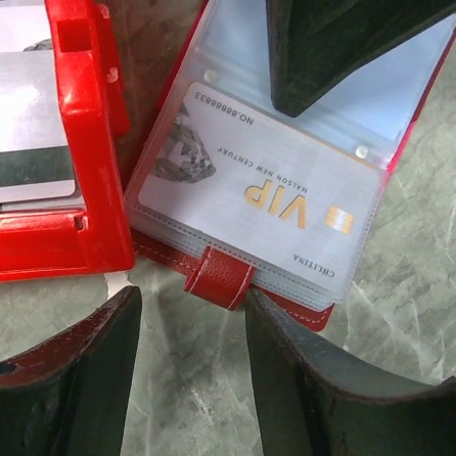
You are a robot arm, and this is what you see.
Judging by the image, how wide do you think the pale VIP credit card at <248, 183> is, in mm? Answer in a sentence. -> A grasp on the pale VIP credit card at <248, 183> requires a jaw opening of about 54 mm.
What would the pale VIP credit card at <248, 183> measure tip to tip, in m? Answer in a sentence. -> At its longest, the pale VIP credit card at <248, 183> measures roughly 0.087 m.
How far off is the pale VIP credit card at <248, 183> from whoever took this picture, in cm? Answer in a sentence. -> Looking through the camera, the pale VIP credit card at <248, 183> is about 15.6 cm away.
